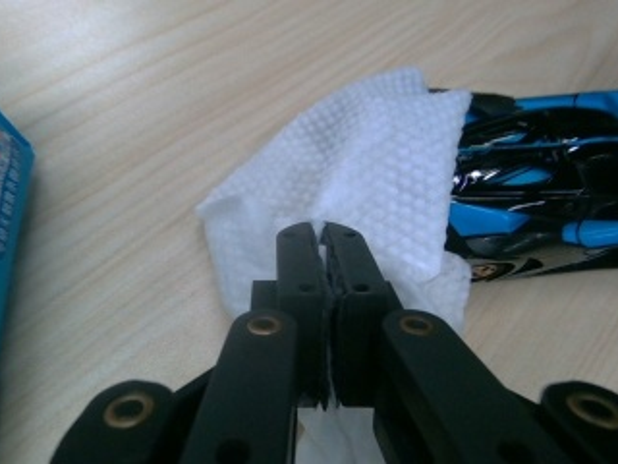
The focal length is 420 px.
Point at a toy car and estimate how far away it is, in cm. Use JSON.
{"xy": [566, 203], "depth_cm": 12.9}
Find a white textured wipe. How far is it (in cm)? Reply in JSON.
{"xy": [354, 169], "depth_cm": 10.4}
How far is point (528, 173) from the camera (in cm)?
13.0
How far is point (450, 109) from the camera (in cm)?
12.4
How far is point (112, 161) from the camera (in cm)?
15.3
